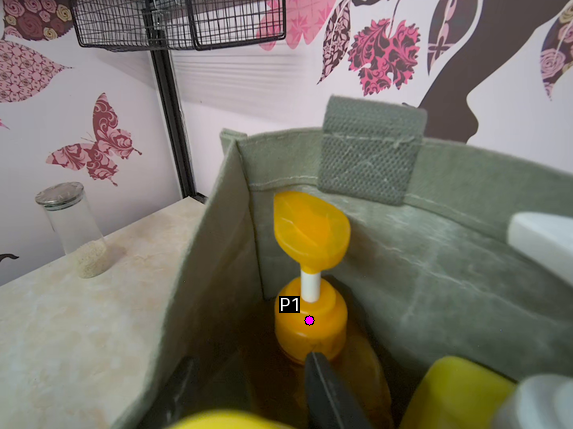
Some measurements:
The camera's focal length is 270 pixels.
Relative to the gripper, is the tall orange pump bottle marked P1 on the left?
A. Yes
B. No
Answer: B.
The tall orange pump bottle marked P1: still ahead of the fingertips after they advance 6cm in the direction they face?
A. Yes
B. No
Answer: B.
